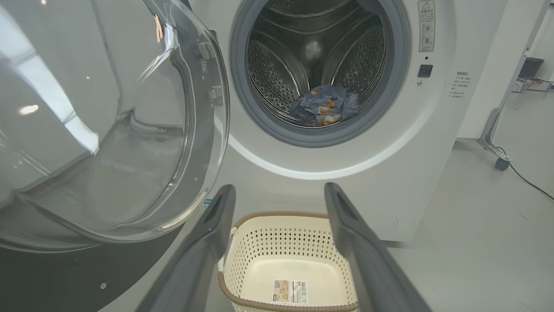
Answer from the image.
Which sits closer to the camera, the spot at column 510, row 170 or the spot at column 434, row 139, in this frame? Answer in a sentence.

The spot at column 434, row 139 is the nearer one.

Not the pixel distance, the real one: how far is the spot at column 510, row 170 from the spot at column 197, row 5 in inches? Tell me briefly.

53.2 inches

Tell which is farther away: the spot at column 215, row 304 or the spot at column 313, row 256. Tell me briefly.

Looks like the spot at column 313, row 256.

Is the separation between the spot at column 315, row 287 and the camera under 30 inches? Yes or no?

Yes

Distance from camera to the spot at column 197, row 5: does it exceed 10 inches? Yes or no?

Yes

Give the depth of the spot at column 413, row 176 relative to the camera. I need it in inches. Tell me briefly.

Roughly 19.5 inches.

If you stretched a string from the spot at column 434, row 139 straight to the spot at column 313, row 256, how long would it be in inches? Answer in a sentence.

The distance is about 15.1 inches.

